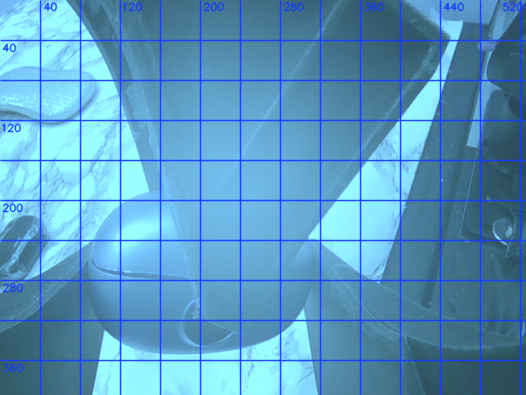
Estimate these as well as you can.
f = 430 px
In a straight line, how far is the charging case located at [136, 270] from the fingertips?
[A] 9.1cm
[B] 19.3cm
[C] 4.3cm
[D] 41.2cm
[C] 4.3cm
